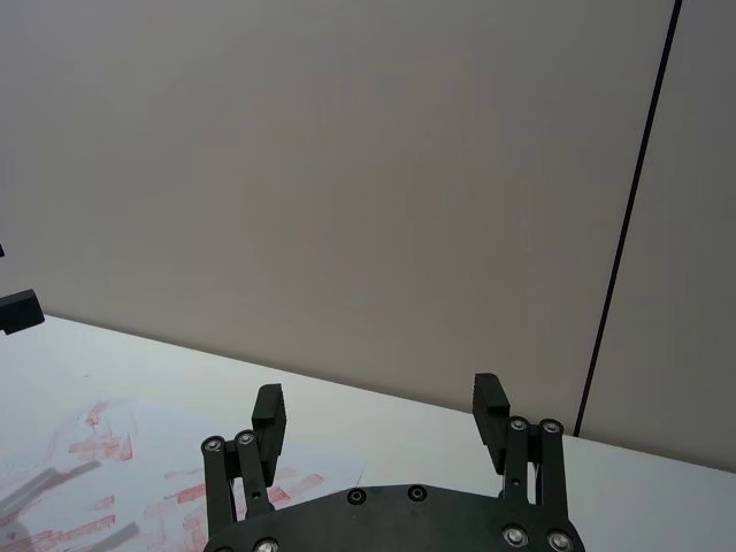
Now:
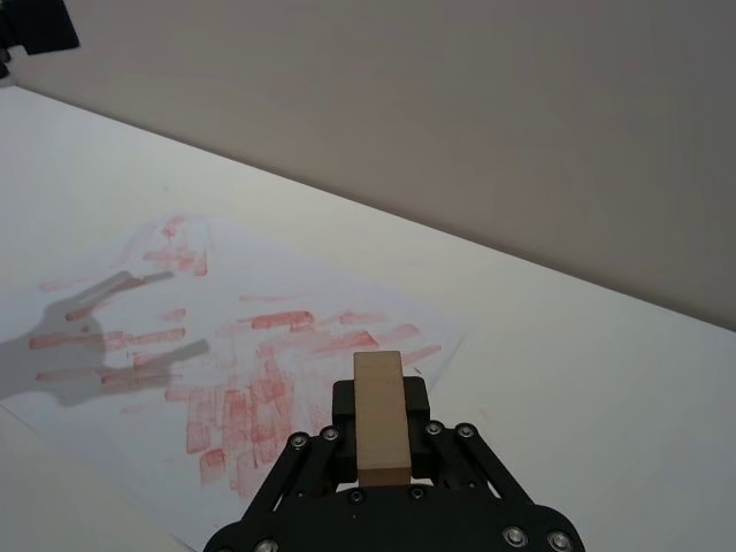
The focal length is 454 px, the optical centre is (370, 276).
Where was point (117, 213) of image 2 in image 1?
[39, 409]
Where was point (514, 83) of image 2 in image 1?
[373, 269]
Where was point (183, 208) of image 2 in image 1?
[104, 395]
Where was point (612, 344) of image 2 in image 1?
[476, 462]
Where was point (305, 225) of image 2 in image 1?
[219, 396]
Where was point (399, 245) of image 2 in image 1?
[302, 402]
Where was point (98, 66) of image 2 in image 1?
[14, 266]
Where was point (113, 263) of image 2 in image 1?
[37, 462]
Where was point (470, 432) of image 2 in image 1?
on the gripper
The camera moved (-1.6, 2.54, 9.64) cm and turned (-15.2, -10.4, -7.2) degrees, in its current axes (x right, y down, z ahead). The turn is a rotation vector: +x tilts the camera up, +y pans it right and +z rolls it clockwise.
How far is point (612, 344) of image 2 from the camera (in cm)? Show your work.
In image 1: (476, 462)
Lens distortion: small
Without the rotation = (476, 462) rotated by (15.2, 10.4, 7.2) degrees = (539, 355)
Shift in x = 539 - 612 = -73 px
Pixels from centre = 539 - 370 = 169 px
Depth = (focal length · move right - pixels from centre · move ahead) / shift = (454 · (-1.6) - 169 · 9.64) / (-73) = (-726.4 - 1629.16) / (-73) = -2355.56 / (-73) = 32.3 cm
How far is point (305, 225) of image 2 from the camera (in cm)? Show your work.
In image 1: (219, 396)
Lens distortion: small
Without the rotation = (219, 396) rotated by (15.2, 10.4, 7.2) degrees = (304, 257)
Shift in y = 257 - 225 = 32 px
Pixels from centre = 257 - 276 = -19 px
Depth = (focal length · move down - pixels from centre · move ahead) / shift = (454 · 2.54 - (-19) · 9.64) / 32 = (1153.16 - (-183.16)) / 32 = 1336.32 / 32 = 41.8 cm
